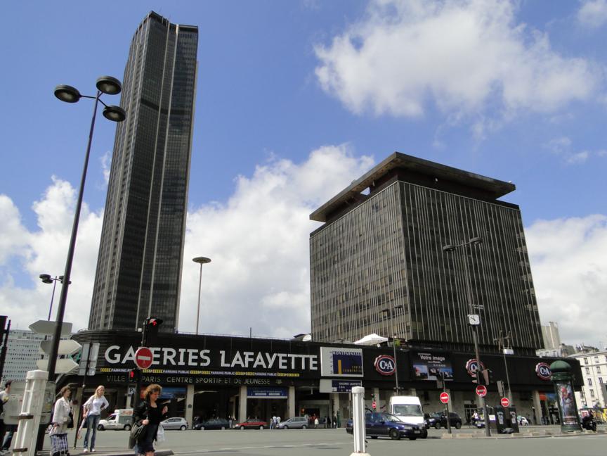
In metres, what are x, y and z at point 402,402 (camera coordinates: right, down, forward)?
(6.61, 11.64, 31.80)

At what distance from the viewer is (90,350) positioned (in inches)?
656

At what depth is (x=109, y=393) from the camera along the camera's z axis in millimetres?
42938

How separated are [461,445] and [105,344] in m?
32.9

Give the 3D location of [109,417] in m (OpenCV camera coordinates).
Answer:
(-15.16, 14.83, 37.22)

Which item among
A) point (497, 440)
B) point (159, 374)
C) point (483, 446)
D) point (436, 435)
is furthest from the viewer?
point (159, 374)

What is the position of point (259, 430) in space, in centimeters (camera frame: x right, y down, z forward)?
(-363, 1669, 3925)

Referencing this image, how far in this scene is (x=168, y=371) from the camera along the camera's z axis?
43.1 metres

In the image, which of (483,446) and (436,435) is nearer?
(483,446)

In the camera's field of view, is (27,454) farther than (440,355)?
No

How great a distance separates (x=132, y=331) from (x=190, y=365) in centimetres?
622

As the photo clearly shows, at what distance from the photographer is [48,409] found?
33.8 feet

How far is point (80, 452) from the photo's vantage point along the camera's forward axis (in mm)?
12703

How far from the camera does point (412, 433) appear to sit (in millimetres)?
25109

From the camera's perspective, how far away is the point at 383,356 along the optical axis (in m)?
54.0

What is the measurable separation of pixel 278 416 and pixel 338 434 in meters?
20.7

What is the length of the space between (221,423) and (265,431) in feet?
27.7

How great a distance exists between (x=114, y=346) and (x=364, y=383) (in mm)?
26475

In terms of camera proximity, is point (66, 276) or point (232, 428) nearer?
point (66, 276)

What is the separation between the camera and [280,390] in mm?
48531

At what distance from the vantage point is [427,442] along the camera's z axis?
68.5ft

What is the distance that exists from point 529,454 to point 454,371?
48.3 meters

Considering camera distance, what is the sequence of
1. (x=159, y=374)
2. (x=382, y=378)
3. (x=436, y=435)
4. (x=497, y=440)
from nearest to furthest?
(x=497, y=440)
(x=436, y=435)
(x=159, y=374)
(x=382, y=378)
